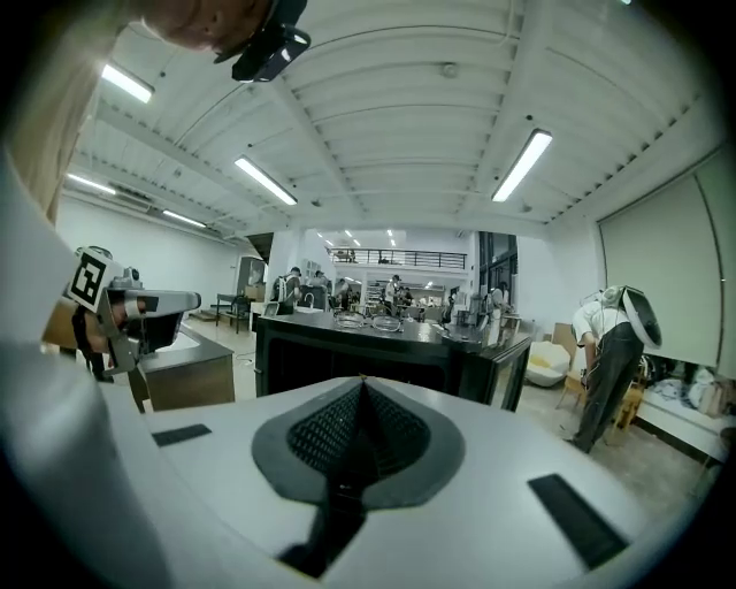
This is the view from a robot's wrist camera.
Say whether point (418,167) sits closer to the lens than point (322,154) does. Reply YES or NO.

NO

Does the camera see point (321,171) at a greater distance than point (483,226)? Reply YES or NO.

NO

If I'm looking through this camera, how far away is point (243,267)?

Roughly 14.6 ft

